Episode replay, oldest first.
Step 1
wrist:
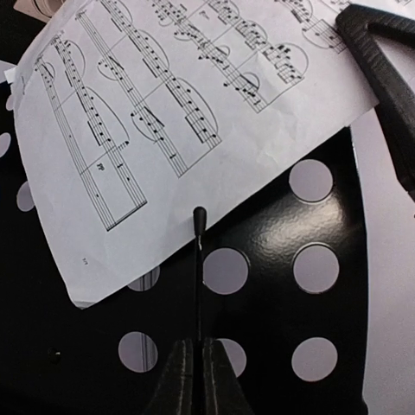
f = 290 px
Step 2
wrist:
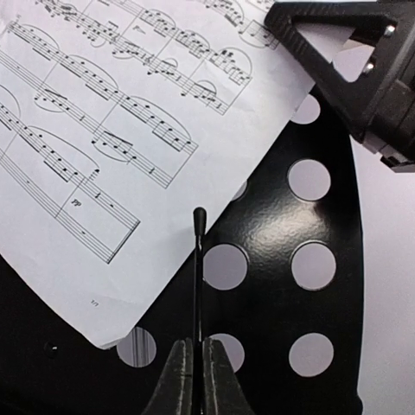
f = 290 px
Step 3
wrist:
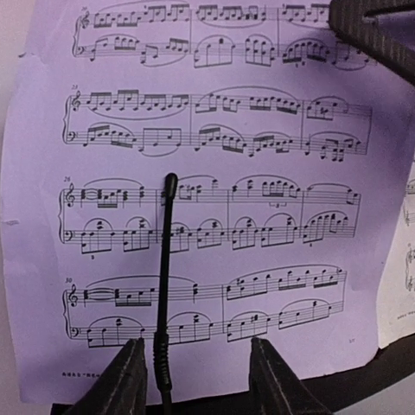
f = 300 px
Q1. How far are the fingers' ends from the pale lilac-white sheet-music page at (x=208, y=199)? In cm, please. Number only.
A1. 7.1

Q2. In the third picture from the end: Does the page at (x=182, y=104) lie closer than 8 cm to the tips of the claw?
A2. Nope

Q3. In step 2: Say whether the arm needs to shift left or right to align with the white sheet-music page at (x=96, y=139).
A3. left

